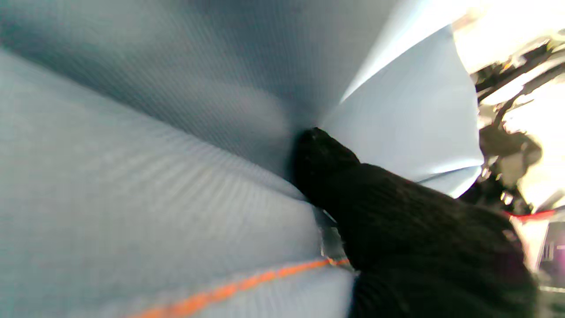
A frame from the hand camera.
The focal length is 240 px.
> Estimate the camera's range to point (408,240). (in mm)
Roughly 57 mm from the viewpoint.
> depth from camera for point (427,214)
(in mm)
Roughly 58 mm.
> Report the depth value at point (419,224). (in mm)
Around 58 mm.
